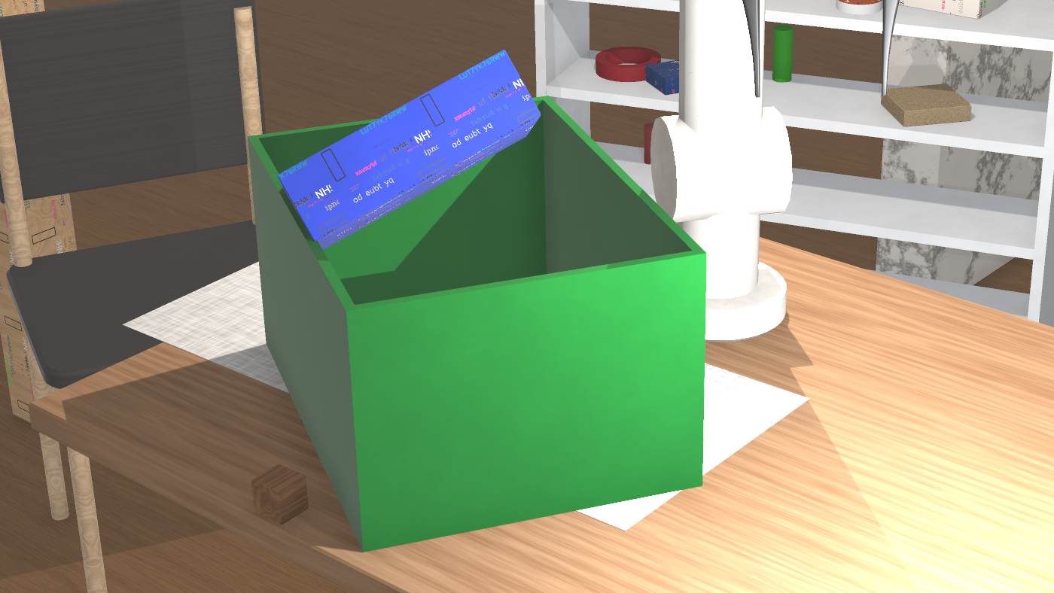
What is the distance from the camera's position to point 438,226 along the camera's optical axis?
1965 millimetres

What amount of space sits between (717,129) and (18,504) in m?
1.84

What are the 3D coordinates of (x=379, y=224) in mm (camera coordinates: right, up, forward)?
(-145, 70, 1944)

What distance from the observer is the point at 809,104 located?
3.04 meters

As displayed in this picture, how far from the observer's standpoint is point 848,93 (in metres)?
3.09

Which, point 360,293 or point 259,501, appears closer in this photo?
point 259,501

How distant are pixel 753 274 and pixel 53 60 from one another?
55.49 inches

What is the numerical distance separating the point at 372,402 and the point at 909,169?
2.38 meters

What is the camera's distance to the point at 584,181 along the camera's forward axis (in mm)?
1858

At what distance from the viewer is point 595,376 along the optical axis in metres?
1.63

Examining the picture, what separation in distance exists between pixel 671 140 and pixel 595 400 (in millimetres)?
352

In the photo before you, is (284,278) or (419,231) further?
(419,231)

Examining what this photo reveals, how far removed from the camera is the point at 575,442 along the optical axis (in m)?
1.65

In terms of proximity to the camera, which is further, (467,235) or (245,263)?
(245,263)

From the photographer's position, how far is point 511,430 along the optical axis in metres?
1.62

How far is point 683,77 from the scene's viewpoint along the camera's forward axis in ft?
6.18

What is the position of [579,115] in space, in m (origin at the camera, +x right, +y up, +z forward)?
(0.087, 0.302, 3.307)
